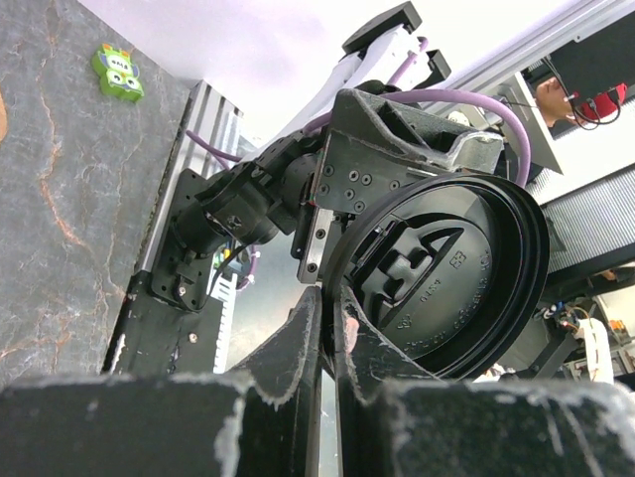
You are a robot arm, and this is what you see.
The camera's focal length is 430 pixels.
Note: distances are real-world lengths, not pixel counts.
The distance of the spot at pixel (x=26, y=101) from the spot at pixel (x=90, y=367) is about 288 millimeters.
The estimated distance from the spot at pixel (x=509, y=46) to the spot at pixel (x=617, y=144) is 4266 millimeters.
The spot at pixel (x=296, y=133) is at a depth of 387 millimeters.
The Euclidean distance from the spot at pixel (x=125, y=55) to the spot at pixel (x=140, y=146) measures 132 millimeters.
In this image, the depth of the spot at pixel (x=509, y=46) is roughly 706 millimeters.
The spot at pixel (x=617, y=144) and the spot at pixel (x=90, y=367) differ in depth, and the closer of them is the spot at pixel (x=90, y=367).
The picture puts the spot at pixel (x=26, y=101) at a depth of 462 millimeters.
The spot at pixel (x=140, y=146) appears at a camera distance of 559 millimeters.
